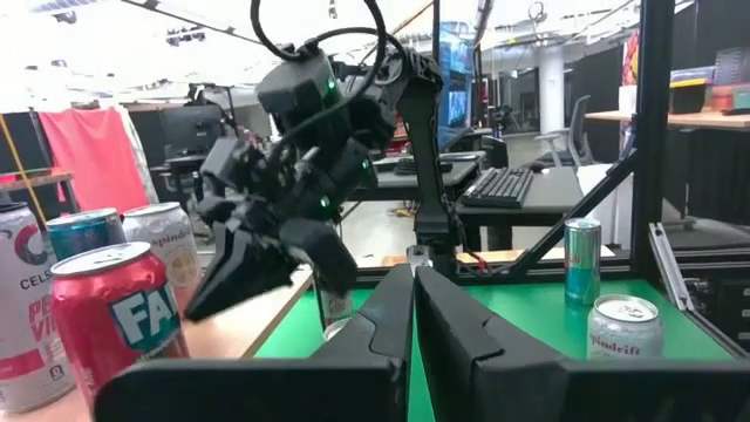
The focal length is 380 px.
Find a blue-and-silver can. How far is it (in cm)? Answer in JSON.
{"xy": [581, 227], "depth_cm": 59.5}
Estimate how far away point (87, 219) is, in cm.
32.6
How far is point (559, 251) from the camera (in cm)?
81.2
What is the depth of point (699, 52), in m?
2.53
